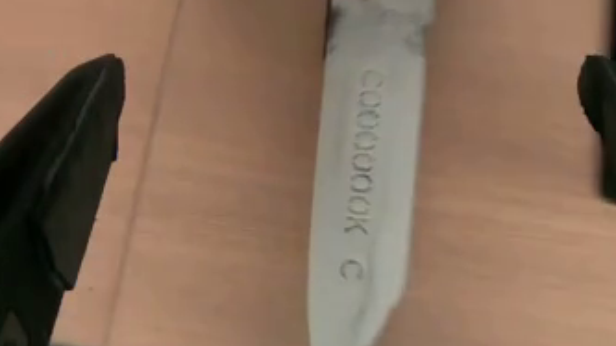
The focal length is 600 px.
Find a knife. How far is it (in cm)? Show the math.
Location: (374, 187)
Edge pixels: (324, 67), (424, 78)
Size in the image = sqrt((424 - 324)^2 + (78 - 67)^2) = 101 px
Physical size ≈ 4.4 cm
Depth = focal length * physical size / size in the image = 600 * 4.4 / 101 = 26.1 cm
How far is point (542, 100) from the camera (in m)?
0.28
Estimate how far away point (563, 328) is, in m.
0.25
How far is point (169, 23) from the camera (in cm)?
28.7
